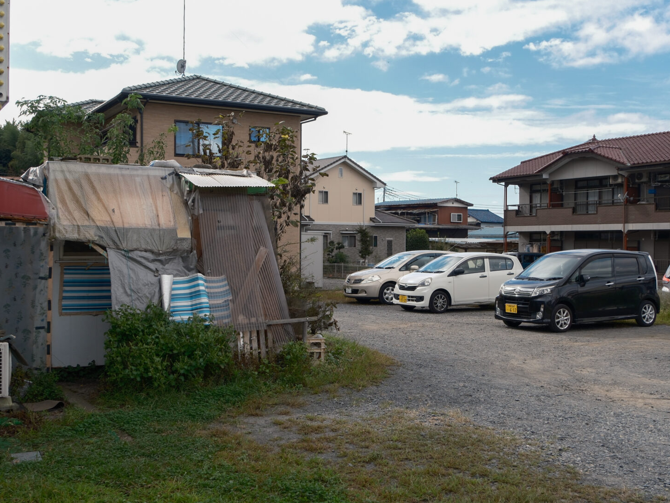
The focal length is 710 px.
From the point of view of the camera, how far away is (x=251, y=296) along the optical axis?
343 inches

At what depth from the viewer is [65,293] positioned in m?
8.77

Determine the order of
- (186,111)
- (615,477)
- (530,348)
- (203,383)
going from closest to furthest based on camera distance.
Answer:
(615,477) → (203,383) → (530,348) → (186,111)

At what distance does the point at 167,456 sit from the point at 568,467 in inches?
120

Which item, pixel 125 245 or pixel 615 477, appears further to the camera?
pixel 125 245

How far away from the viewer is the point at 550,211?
32.8m

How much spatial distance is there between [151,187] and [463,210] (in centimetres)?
5029

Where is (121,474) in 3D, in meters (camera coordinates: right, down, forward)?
(-1.47, 1.54, 4.98)

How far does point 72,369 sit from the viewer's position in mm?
8719

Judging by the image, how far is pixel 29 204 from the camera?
807cm

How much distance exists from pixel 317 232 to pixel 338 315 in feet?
59.3

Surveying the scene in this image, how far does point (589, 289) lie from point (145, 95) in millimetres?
13479

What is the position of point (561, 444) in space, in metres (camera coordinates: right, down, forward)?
(1.92, 1.64, 5.97)

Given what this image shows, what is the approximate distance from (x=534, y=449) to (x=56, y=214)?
601cm

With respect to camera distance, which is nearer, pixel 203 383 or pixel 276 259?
pixel 203 383

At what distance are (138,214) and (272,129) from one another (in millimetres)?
5274

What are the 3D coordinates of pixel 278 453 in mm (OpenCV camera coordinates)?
(-443, 1583, 5583)

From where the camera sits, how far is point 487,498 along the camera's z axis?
4.50 meters

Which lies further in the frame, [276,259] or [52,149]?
[52,149]

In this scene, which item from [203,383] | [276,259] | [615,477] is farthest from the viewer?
[276,259]

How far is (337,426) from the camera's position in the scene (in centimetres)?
645

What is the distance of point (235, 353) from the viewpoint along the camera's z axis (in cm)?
825

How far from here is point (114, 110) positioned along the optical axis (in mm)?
21844
